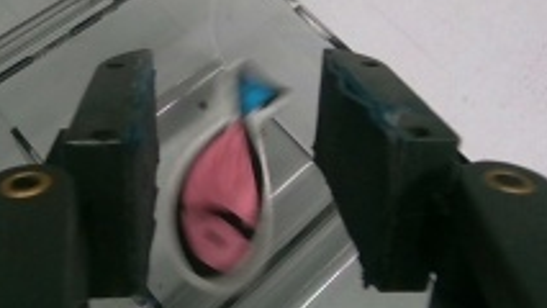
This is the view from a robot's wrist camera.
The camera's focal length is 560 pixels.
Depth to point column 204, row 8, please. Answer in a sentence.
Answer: The camera is 7 inches from point column 204, row 8.
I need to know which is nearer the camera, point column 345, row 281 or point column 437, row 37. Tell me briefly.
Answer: point column 345, row 281
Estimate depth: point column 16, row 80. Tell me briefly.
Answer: Roughly 6 inches.
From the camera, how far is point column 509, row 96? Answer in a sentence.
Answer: I'd say 7 inches.
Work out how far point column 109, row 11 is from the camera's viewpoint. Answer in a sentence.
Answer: The camera is 6 inches from point column 109, row 11.
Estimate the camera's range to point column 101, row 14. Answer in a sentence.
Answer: The depth is 6 inches.
